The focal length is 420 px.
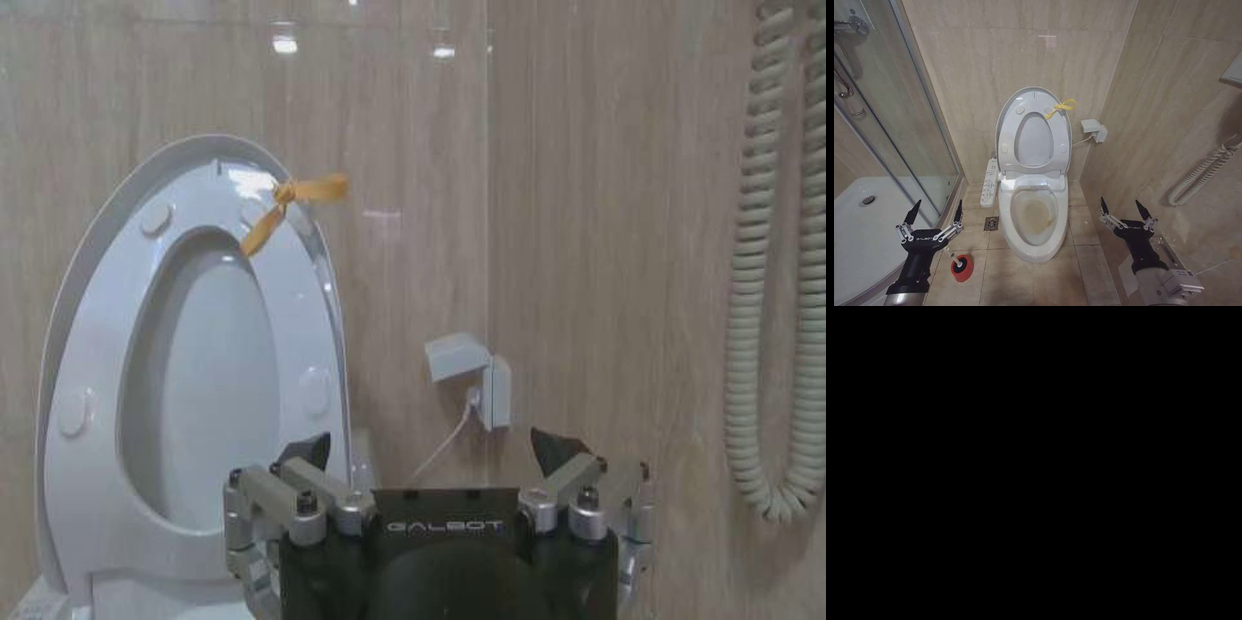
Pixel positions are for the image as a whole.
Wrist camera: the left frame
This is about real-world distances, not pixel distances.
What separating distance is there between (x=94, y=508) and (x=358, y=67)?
0.712 metres

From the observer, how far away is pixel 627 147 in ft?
1.400

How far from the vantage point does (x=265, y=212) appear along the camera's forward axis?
57.8cm

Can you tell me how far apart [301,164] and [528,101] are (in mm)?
453

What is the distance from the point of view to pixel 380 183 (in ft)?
2.864

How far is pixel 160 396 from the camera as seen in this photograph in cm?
58.0

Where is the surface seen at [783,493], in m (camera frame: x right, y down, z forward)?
(0.236, 0.086, 0.264)

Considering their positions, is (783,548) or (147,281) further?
(147,281)

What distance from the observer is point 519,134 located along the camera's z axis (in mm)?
713

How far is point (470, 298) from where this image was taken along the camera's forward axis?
2.963 ft

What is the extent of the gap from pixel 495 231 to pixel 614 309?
0.413 metres

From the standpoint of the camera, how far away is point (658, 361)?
0.383 metres

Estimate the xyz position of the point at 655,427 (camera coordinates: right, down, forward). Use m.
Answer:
(0.223, 0.079, 0.387)

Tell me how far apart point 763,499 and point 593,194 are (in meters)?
0.293

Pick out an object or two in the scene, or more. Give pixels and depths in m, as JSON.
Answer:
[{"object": "raised toilet lid", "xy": [91, 311], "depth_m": 0.543}]

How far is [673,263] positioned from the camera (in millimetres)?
363

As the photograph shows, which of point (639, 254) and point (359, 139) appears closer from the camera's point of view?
point (639, 254)

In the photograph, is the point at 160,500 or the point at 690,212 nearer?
the point at 690,212
